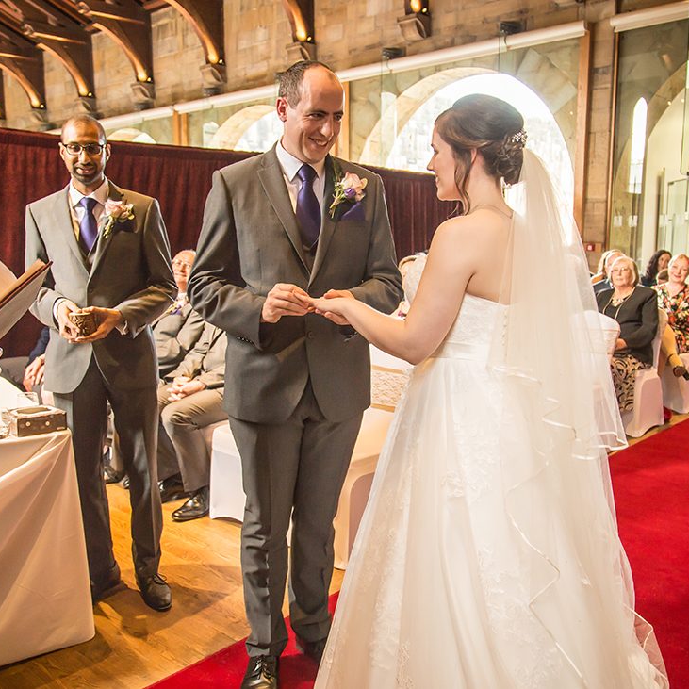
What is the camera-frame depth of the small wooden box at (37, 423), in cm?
247.9
